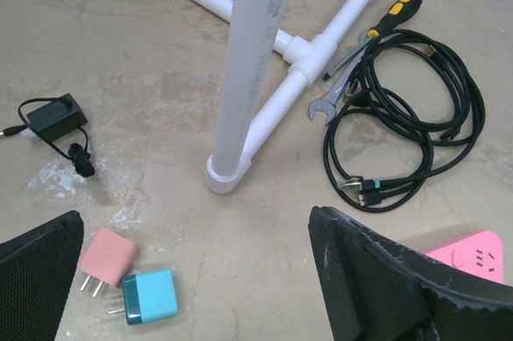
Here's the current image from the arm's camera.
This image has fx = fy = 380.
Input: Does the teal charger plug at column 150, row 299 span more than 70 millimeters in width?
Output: nope
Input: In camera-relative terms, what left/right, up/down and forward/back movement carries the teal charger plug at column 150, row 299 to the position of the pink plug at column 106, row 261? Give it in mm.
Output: left: 41 millimeters, up: 30 millimeters, forward: 9 millimeters
